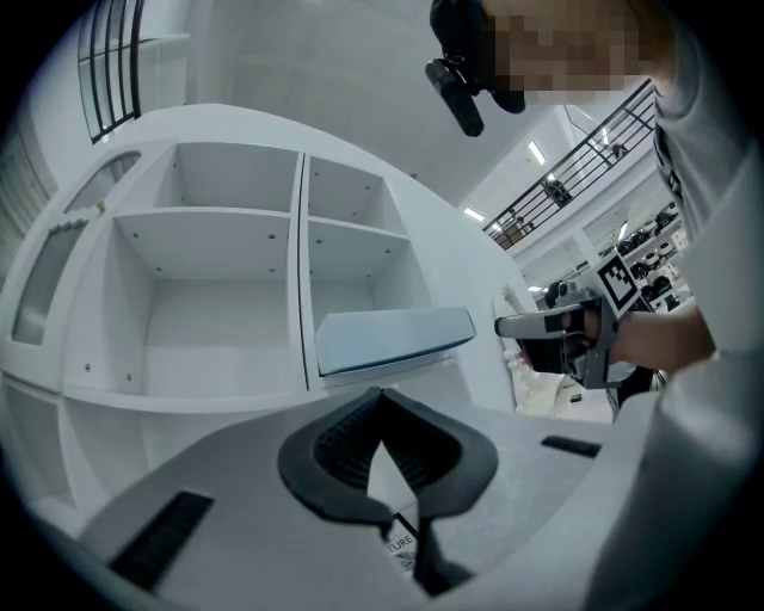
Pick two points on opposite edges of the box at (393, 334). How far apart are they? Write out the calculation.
Physical span ≈ 6.4 cm
Edges: (388, 311), (399, 361)
Span in pixels = √((399 − 388)² + (361 − 311)²) = 51 px
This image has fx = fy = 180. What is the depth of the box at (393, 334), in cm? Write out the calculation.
Distance = focal length × physical span ÷ span in pixels = 180 × 6.4 ÷ 51 = 22.6 cm
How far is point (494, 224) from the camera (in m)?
3.933
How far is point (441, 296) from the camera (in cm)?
82.7
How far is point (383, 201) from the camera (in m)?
0.563
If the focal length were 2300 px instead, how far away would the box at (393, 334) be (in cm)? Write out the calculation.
Distance = focal length × physical span ÷ span in pixels = 2300 × 6.4 ÷ 51 = 288.6 cm
